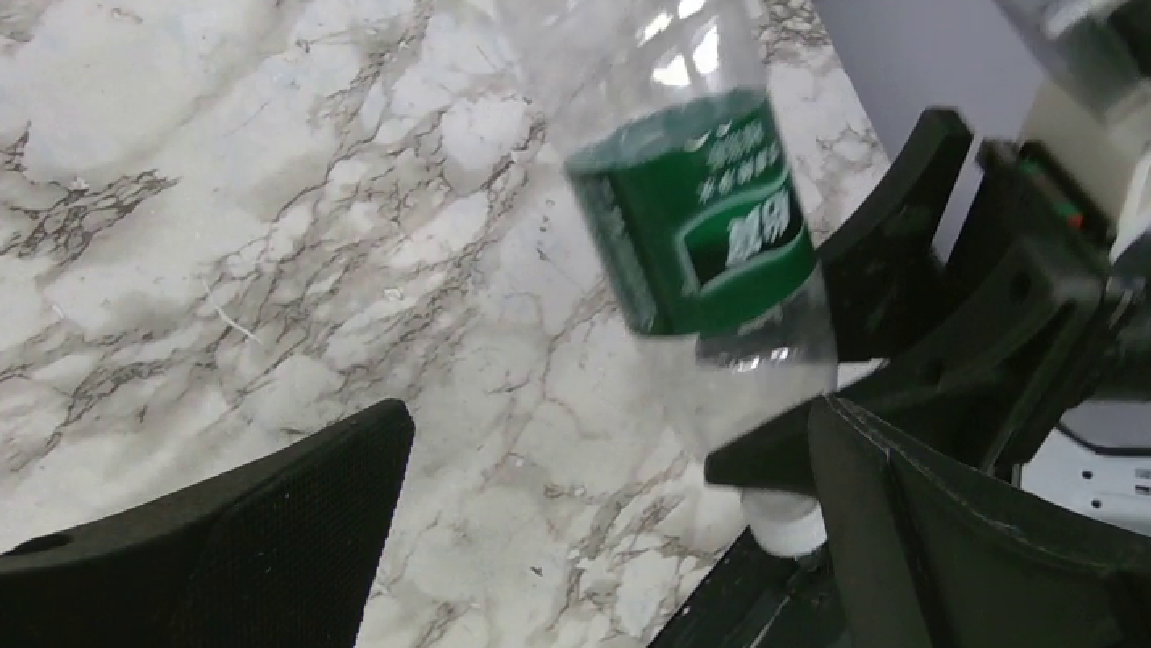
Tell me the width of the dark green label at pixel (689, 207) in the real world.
58 mm.
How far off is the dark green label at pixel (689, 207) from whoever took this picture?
186 mm.
